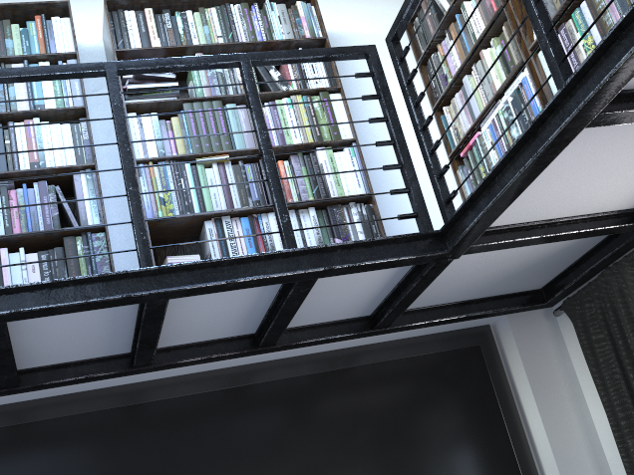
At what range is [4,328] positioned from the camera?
9.33ft

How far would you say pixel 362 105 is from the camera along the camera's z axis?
14.9ft

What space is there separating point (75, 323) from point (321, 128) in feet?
5.01

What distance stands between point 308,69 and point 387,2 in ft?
3.01

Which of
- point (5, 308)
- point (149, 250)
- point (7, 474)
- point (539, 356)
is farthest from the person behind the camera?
point (539, 356)

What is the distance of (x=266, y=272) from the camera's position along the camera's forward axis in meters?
3.01

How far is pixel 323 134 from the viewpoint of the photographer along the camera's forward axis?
4078mm

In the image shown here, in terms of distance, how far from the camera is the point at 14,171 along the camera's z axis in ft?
11.8

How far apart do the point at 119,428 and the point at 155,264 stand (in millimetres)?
723

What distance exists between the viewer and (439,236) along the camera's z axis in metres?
3.23

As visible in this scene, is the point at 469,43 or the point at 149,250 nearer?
the point at 149,250

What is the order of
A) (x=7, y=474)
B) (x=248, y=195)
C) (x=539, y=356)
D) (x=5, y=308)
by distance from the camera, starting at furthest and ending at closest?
(x=539, y=356) > (x=248, y=195) > (x=7, y=474) > (x=5, y=308)

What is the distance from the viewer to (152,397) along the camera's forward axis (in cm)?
377

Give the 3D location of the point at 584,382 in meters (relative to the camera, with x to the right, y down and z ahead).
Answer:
(1.24, 0.67, 4.13)

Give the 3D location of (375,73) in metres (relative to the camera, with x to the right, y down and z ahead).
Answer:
(0.23, -0.64, 3.47)

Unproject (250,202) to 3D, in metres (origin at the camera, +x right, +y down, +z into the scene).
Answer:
(-0.29, -0.15, 3.84)

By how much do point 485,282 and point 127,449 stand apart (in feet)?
5.59

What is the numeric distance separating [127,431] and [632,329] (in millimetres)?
2113

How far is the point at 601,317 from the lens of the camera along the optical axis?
12.4 feet

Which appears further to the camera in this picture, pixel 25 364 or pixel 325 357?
pixel 325 357

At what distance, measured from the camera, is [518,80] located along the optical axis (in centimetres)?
385

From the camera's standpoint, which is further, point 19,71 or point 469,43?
point 469,43

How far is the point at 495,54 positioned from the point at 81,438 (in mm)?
2470
